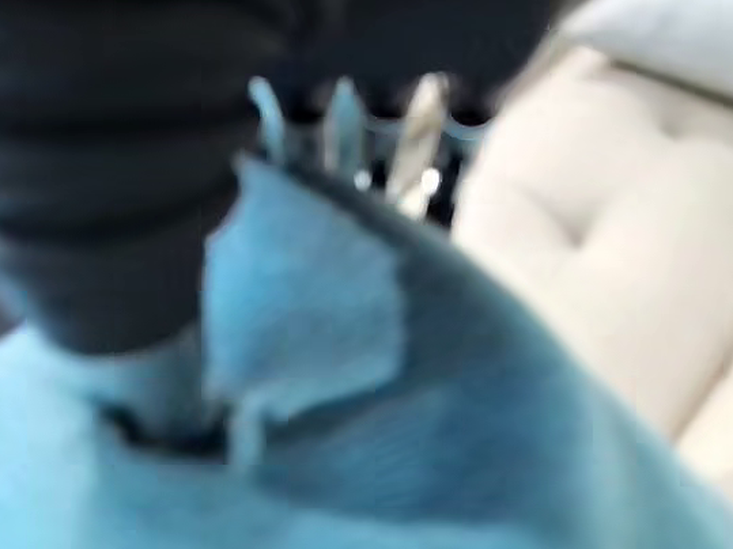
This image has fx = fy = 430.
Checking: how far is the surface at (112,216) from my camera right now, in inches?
2.0 inches.
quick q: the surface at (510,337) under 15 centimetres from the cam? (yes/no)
Yes.
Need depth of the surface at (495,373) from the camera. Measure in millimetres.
84 millimetres.
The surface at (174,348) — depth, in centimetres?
6.9 centimetres.
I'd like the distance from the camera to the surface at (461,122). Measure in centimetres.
10.9 centimetres.
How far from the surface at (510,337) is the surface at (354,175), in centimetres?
7.0 centimetres.
